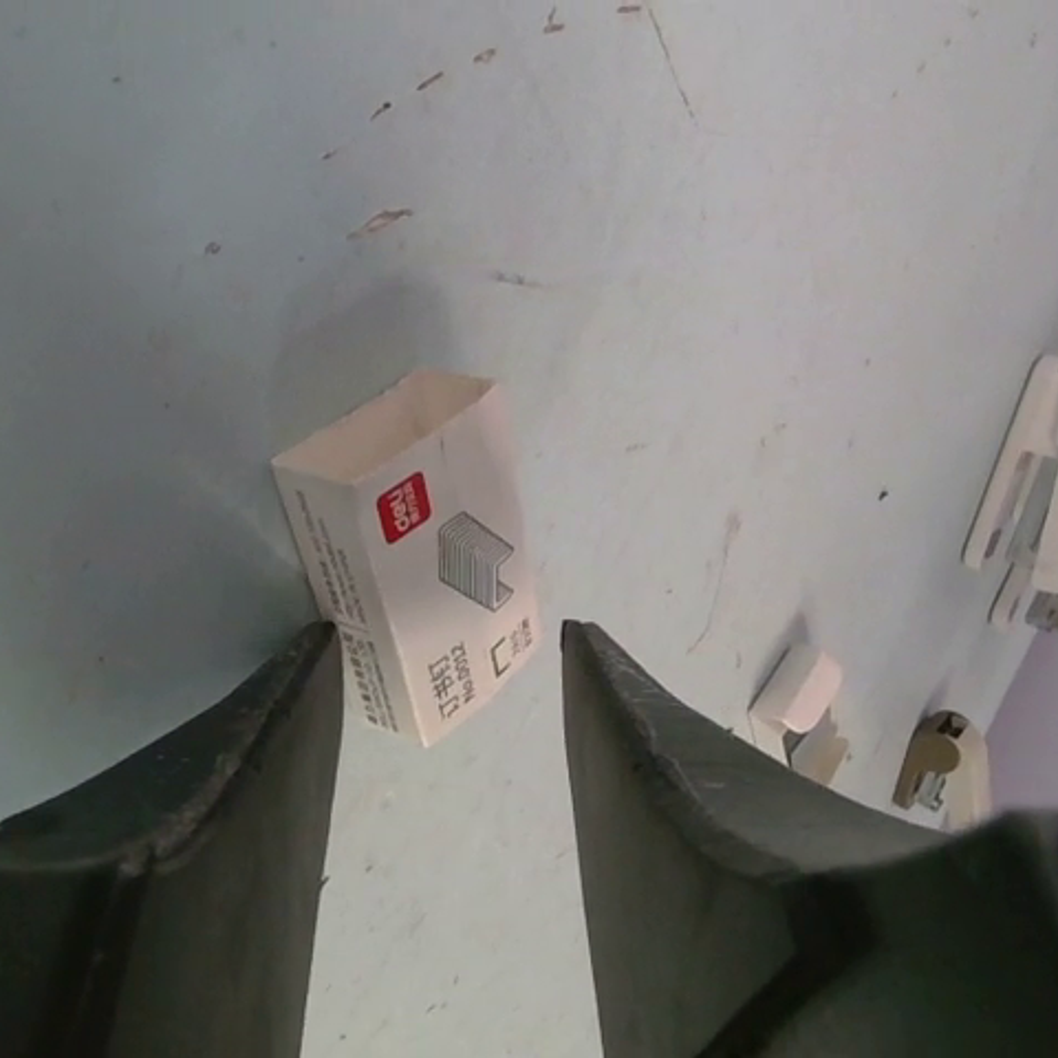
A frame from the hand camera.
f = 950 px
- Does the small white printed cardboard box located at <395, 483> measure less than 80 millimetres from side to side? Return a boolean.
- true
